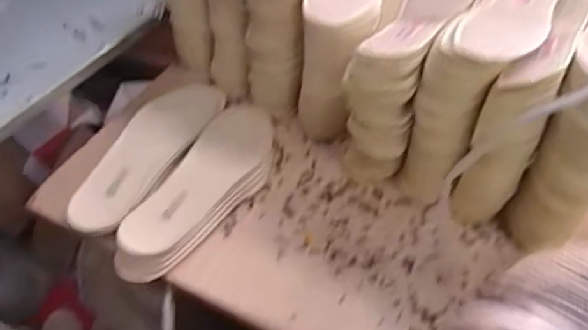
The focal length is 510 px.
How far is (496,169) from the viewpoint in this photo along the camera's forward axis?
20.03 inches

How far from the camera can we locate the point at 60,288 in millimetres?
1106

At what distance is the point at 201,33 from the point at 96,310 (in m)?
0.709

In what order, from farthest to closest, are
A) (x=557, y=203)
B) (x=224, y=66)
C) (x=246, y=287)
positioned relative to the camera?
(x=224, y=66), (x=246, y=287), (x=557, y=203)

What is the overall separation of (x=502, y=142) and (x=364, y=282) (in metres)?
0.205

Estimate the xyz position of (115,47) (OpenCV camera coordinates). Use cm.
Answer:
(-22.2, -14.7, 63.5)

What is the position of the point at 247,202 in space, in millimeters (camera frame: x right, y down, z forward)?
(-55, 44, 604)

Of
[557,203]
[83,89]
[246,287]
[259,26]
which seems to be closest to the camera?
[557,203]

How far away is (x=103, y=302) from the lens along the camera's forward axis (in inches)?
43.33

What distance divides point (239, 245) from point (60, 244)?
71.9 centimetres

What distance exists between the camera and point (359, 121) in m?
0.561

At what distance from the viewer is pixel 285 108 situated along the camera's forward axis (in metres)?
0.691

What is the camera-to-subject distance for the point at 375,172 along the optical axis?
24.33 inches

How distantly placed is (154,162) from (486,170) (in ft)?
1.230

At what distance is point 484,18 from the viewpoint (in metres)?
0.501

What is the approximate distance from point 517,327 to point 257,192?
381 millimetres

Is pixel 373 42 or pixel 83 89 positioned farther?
pixel 83 89

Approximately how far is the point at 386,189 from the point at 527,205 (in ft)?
0.539

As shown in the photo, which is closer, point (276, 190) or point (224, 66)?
point (276, 190)

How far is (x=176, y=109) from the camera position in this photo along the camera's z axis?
655 mm

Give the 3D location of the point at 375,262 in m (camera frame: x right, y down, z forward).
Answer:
(0.091, 0.108, 0.565)

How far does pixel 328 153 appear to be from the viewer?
66.6 cm

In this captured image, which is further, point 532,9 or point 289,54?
point 289,54
